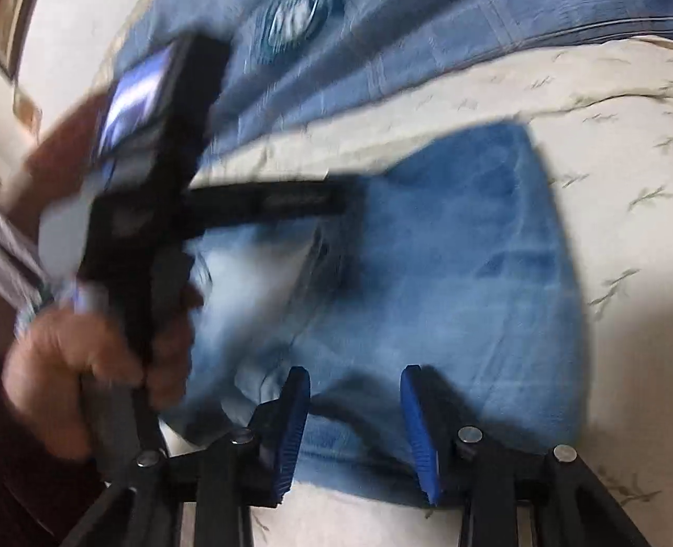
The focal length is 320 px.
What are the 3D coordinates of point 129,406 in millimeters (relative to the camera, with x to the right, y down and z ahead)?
(-90, 55, 109)

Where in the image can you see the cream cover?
[660, 233]

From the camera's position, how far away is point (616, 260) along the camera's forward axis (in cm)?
9.5

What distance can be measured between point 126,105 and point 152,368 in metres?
0.112

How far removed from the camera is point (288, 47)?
32.6 cm

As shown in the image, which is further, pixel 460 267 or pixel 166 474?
pixel 460 267

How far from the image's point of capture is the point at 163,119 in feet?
0.301

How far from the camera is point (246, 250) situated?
23.3 cm

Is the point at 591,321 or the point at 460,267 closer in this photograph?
the point at 591,321

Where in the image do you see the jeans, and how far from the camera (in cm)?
(451, 260), 13.4 cm

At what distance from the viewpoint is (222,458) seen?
6.8 centimetres

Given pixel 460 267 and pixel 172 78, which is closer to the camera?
pixel 172 78

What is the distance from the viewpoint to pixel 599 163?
0.120m

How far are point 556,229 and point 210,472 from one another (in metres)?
0.152

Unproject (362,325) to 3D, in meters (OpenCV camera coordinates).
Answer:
(0.011, 0.023, 0.144)

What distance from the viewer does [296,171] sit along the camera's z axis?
13.49 inches

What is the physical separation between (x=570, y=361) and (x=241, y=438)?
4.31 inches

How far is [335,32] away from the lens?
0.975 ft

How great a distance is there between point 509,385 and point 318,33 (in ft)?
1.306
